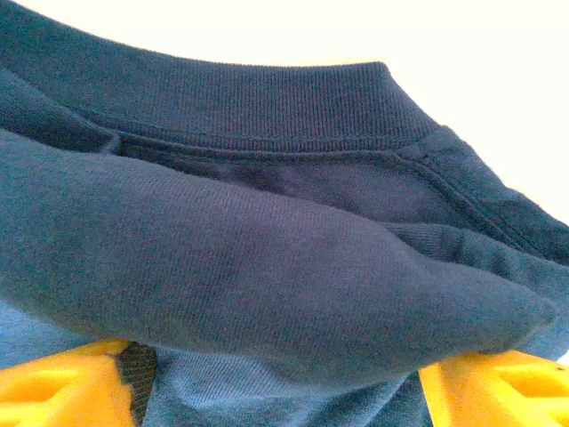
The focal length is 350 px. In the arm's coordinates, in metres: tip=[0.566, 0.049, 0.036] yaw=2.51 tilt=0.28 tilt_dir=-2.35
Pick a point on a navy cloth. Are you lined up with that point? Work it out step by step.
Navy cloth: pixel (267, 258)
Going straight down, the gripper lands at: (286, 349)
Error right in the picture ≈ -0.005 m
Error up in the picture ≈ 0.031 m
Picture right, in the arm's axes = (cos(yaw), sin(yaw)) = (cos(2.51), sin(2.51)) = (-0.807, 0.590)
Picture up, in the arm's axes = (-sin(yaw), cos(yaw)) = (-0.590, -0.807)
Move = error right * picture right + error up * picture up = -0.005 * (-0.807, 0.590) + 0.031 * (-0.590, -0.807) = (-0.014, -0.028) m
Goal = tip + move = (0.566, 0.049) + (-0.014, -0.028) = (0.552, 0.021) m
Distance to move = sqrt((-0.014)^2 + (-0.028)^2) = 0.031 m
Lined up (within 0.02 m)? 0.031 >= 0.02, so no
